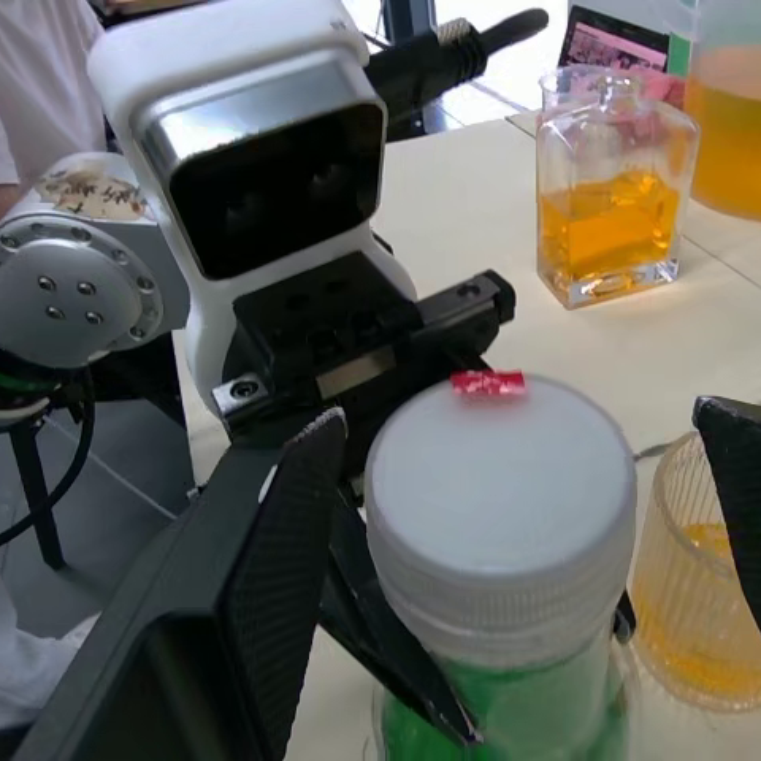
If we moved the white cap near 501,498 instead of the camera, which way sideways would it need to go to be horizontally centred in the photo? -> Left.
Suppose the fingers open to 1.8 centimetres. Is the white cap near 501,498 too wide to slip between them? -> Yes.
